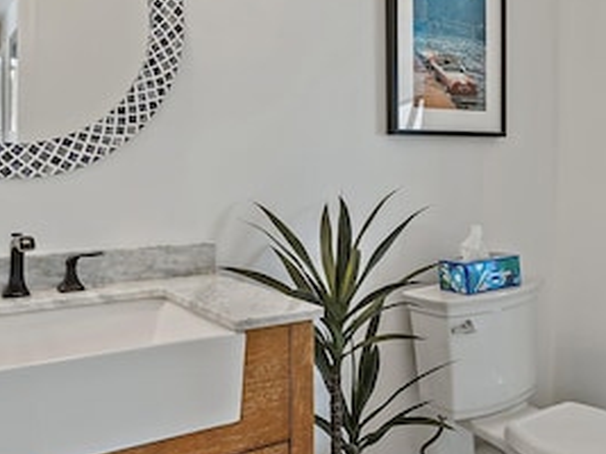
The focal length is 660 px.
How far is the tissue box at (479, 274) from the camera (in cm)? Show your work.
Endpoints: (437, 280), (521, 269)
Physical size ≈ 24.2 cm
Apparent size = √((521 - 437)² + (280 - 269)²) = 85 px
Depth = focal length · physical size / apparent size = 660 · 24.2 / 85 = 187.9 cm
